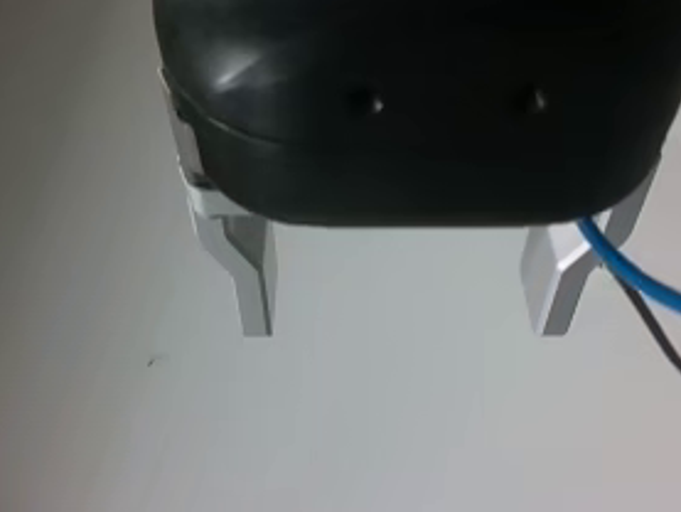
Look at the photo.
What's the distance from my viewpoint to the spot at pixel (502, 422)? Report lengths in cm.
94.3

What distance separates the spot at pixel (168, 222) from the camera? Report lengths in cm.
137.0

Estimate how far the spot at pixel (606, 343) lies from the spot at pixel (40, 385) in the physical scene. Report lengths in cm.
99.7

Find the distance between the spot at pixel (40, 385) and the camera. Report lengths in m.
1.370

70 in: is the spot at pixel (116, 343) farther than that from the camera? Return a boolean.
False

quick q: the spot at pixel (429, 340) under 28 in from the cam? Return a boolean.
False

